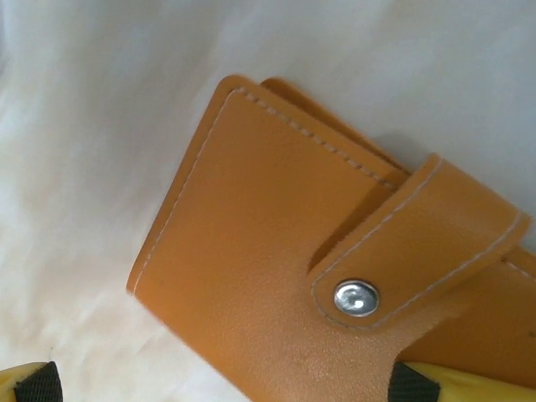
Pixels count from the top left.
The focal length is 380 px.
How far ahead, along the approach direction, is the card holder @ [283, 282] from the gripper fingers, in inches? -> 0.7 inches
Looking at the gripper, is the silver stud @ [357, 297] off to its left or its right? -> right
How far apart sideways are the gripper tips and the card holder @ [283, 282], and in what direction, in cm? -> right: 1.5 centimetres
